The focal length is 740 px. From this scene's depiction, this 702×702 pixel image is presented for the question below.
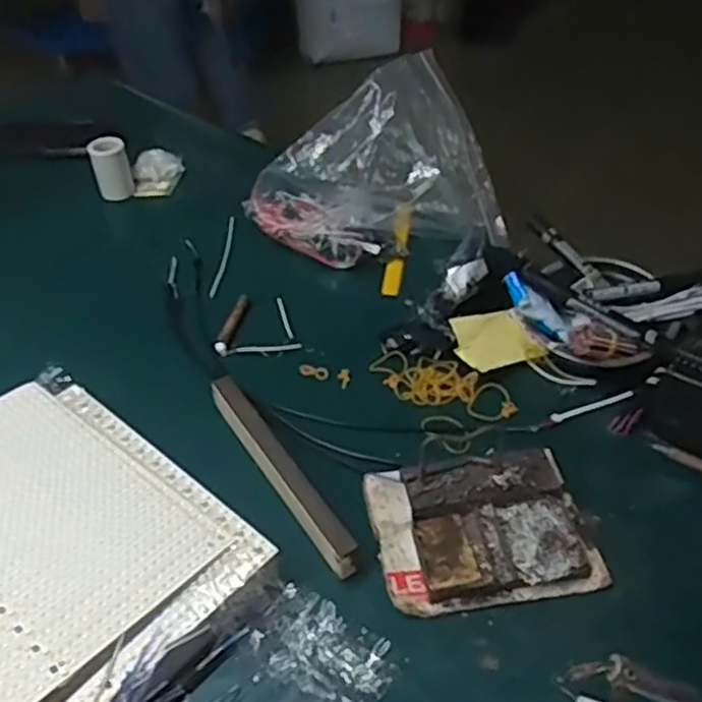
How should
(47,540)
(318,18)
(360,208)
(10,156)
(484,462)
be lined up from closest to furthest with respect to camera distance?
1. (47,540)
2. (484,462)
3. (360,208)
4. (10,156)
5. (318,18)

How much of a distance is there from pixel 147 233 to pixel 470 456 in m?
0.48

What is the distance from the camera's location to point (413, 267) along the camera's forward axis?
0.76m

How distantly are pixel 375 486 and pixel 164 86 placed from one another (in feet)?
4.71

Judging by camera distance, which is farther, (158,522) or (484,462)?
(484,462)

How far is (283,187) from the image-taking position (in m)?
0.81

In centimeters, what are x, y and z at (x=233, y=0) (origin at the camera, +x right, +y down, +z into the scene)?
(-39.7, -118.5, 250.5)

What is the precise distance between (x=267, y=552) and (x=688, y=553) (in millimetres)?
290

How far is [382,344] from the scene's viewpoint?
0.67 meters

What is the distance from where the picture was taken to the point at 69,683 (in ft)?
1.34

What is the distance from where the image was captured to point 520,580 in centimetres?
49.0

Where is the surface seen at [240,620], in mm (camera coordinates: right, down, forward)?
(-68, 165, 453)

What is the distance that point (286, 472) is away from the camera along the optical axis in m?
0.54

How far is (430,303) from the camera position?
25.66 inches

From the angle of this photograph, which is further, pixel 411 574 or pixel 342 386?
pixel 342 386

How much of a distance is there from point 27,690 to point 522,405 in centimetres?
40.7

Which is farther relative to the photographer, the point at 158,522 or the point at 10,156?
the point at 10,156

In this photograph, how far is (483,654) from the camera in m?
0.46

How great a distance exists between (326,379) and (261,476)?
0.11 m

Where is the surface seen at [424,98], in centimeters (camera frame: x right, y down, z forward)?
(7.7, -26.4, 77.3)

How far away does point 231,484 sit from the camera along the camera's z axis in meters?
0.57

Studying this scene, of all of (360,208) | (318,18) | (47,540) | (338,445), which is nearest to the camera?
(47,540)

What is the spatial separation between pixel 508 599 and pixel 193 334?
0.37 meters
